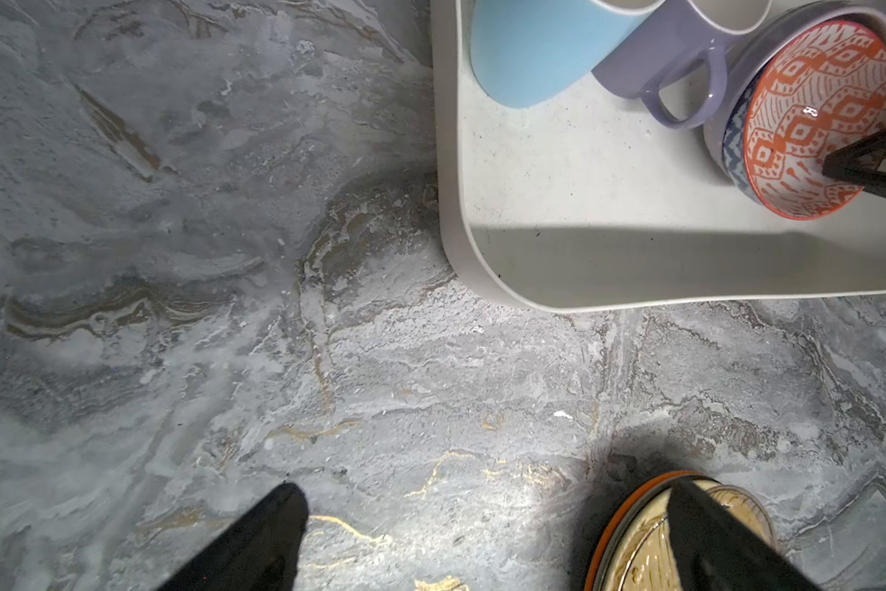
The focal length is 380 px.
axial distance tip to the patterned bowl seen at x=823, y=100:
23.8 centimetres.
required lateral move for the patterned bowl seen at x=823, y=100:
Right.
